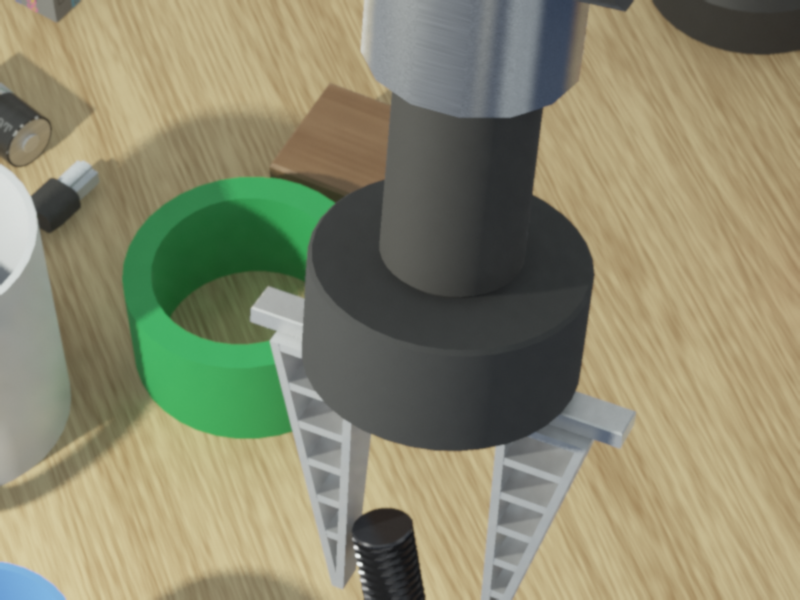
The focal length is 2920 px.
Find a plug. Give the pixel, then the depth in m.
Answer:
[63, 195], 1.252 m

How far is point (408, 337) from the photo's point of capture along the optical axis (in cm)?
80.0

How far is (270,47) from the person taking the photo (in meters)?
1.319

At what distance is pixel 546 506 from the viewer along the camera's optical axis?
858mm

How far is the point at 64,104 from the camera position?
4.269 ft

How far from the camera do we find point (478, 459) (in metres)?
1.174

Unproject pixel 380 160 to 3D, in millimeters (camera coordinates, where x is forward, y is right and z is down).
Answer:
(1233, -8, -59)

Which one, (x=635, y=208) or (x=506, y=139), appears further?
(x=635, y=208)

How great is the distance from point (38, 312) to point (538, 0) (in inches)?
17.07

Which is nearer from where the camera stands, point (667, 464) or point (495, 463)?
point (495, 463)

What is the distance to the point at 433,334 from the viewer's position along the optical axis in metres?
0.802

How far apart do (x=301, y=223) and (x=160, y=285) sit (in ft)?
0.208

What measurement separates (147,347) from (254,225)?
8.0 centimetres

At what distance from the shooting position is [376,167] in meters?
1.230

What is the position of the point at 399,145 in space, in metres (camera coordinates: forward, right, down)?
(0.789, 0.000, -0.042)

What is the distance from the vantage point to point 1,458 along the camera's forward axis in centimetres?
116.1

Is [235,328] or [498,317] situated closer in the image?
[498,317]

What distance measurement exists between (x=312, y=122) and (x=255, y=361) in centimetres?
14.2
